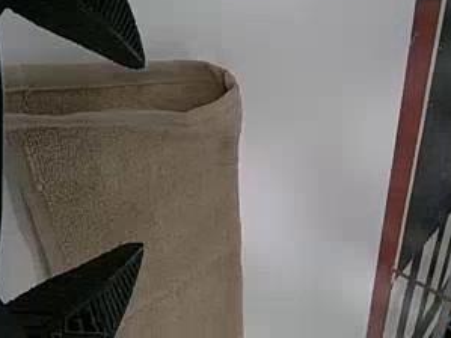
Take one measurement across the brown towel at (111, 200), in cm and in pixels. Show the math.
True size ≈ 17.3 cm
Edge pixels: (25, 201), (236, 199)
Apparent size = sqrt((236 - 25)^2 + (201 - 199)^2) = 211 px
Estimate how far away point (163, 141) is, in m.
0.257
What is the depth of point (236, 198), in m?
0.332
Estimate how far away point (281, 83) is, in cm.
34.3
